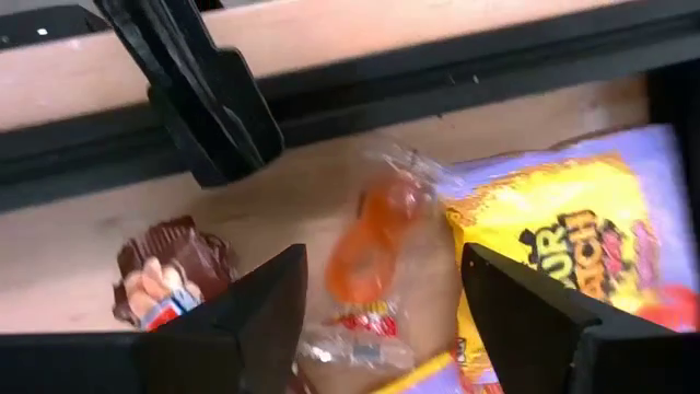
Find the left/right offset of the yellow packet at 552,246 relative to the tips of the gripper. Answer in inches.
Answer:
2 inches right
